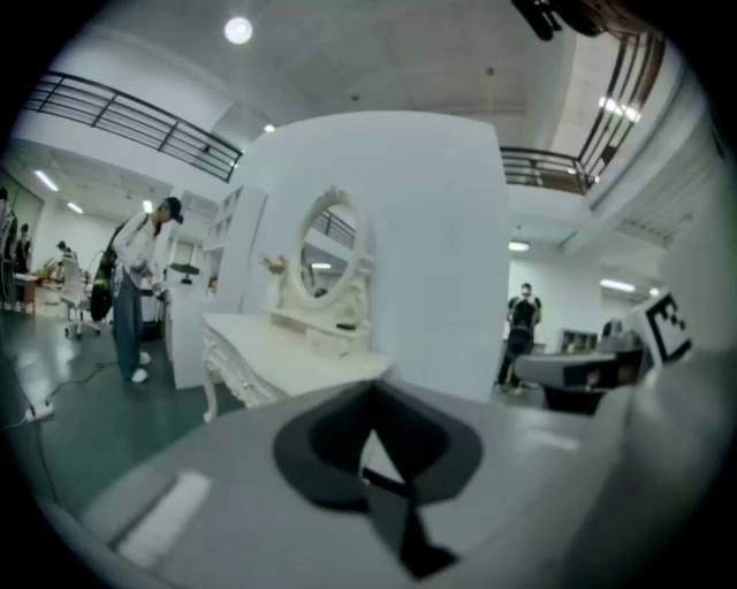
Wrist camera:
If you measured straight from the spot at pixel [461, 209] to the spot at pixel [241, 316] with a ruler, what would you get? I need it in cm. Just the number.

130.2

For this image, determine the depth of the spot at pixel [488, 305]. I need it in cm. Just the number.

57.2

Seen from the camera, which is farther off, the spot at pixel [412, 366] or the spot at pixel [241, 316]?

spot at pixel [241, 316]

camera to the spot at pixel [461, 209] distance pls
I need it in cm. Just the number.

65.2

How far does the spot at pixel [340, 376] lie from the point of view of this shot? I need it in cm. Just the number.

44.6

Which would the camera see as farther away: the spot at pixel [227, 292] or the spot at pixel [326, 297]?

spot at pixel [227, 292]

